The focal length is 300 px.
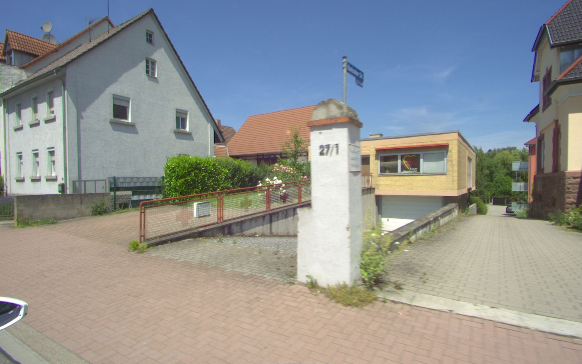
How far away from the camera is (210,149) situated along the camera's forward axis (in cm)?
2161

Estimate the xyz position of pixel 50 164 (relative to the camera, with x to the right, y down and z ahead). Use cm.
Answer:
(-1292, -118, 1594)

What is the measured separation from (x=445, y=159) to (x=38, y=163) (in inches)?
900

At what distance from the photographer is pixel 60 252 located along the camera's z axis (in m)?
6.34

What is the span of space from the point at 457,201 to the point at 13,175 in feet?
91.7

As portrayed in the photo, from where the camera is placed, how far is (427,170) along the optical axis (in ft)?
54.8

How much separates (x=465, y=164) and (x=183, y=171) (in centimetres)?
1666

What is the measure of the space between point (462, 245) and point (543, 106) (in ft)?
53.6

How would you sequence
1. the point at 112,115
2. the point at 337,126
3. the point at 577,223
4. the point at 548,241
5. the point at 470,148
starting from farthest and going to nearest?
the point at 470,148
the point at 112,115
the point at 577,223
the point at 548,241
the point at 337,126

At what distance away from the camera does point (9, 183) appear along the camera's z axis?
19.1 meters

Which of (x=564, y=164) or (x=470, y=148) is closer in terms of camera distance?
(x=564, y=164)

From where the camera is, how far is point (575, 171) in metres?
13.0

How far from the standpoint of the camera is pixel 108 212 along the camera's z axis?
1242 cm

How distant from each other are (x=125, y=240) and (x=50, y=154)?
41.8 ft

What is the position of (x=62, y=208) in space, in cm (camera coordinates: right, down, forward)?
(-863, 75, 1122)

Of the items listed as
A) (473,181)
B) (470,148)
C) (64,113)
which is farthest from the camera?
(473,181)

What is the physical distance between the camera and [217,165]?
51.7 ft

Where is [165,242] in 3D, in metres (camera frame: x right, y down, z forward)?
(-2.88, 1.22, 6.82)

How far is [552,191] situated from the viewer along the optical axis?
51.4 feet

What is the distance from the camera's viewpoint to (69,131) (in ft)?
47.6

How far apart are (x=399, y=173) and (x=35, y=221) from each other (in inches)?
664

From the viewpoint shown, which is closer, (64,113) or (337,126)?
(337,126)

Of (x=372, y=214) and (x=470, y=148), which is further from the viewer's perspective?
(x=470, y=148)
